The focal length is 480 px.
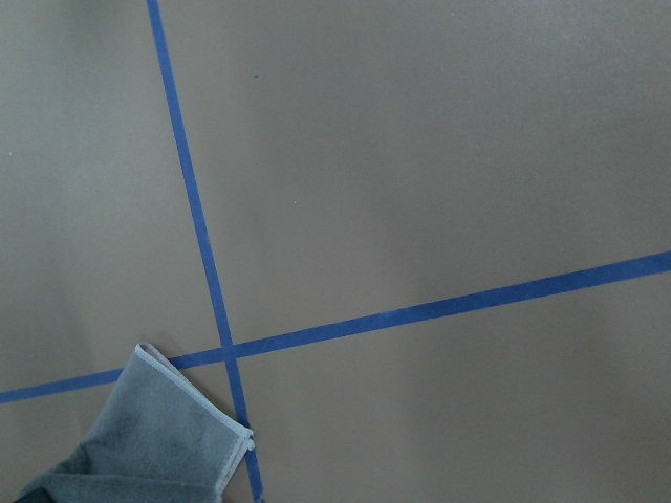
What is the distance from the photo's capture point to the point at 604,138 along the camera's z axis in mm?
266

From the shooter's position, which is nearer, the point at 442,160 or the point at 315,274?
the point at 442,160

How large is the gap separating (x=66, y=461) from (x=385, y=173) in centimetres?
33.4

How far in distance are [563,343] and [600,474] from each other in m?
0.074

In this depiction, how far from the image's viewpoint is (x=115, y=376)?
397mm

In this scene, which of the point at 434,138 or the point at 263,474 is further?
the point at 263,474

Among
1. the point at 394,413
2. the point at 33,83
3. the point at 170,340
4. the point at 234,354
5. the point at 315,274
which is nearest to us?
the point at 394,413

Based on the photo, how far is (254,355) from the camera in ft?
1.142

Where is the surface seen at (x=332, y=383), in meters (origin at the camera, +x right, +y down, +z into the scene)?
(-0.002, 0.090, 0.326)

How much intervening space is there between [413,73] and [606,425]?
0.771 ft

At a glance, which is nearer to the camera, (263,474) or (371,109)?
(371,109)

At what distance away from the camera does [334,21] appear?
1.069 feet

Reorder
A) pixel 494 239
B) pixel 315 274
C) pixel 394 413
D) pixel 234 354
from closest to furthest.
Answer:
pixel 494 239
pixel 394 413
pixel 315 274
pixel 234 354

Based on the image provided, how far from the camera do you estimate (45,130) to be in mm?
429

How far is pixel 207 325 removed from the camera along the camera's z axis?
1.193 feet

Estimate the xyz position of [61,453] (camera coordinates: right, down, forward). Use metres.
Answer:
(-0.240, 0.178, 0.421)

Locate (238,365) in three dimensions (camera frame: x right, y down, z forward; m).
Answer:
(-0.071, 0.084, 0.353)

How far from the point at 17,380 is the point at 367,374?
0.340 m

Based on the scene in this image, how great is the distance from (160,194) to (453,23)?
0.245m

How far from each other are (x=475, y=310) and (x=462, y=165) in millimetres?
89

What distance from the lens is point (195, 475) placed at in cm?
35.8

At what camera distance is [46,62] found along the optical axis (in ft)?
1.406

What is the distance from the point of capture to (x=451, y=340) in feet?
0.975
